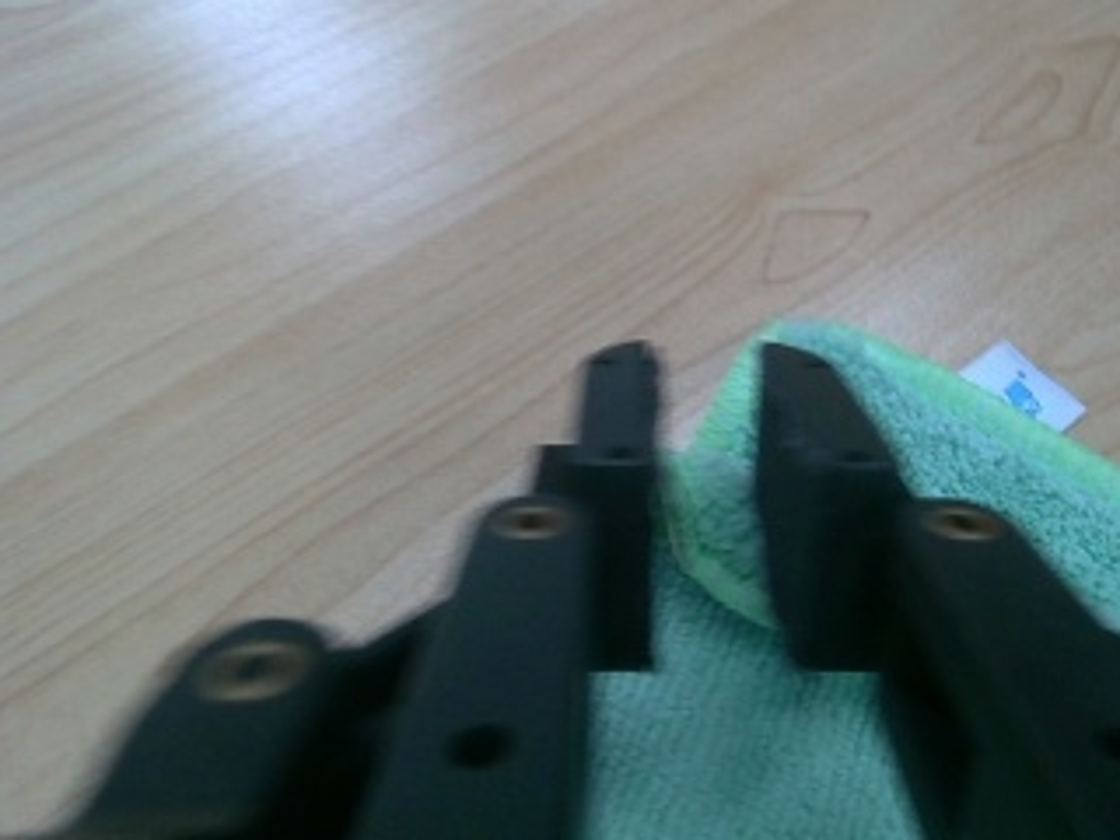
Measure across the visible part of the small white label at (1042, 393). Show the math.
True size: about 2.1 cm
Endpoints: (980, 356), (1079, 415)
Apparent size = sqrt((1079 - 980)^2 + (415 - 356)^2) = 115 px
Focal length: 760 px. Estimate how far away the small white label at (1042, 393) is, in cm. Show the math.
Distance = focal length * true size / apparent size = 760 * 2.1 / 115 = 13.9 cm
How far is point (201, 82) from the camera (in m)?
0.176
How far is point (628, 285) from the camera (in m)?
0.153
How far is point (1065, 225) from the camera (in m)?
0.166
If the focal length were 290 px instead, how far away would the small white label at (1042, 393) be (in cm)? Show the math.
Distance = focal length * true size / apparent size = 290 * 2.1 / 115 = 5.3 cm
